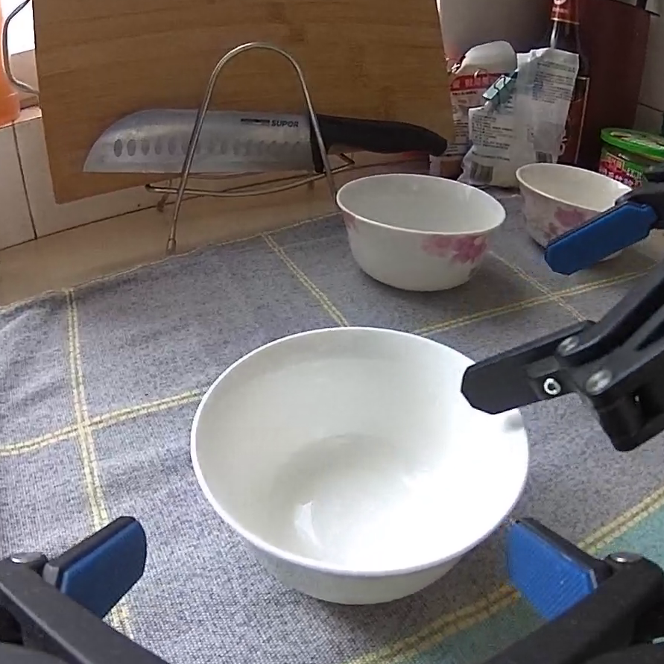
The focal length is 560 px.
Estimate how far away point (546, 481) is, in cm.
23.4
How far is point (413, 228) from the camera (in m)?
0.393
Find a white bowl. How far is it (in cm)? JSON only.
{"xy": [409, 212], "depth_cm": 38.9}
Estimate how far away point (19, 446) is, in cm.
24.3
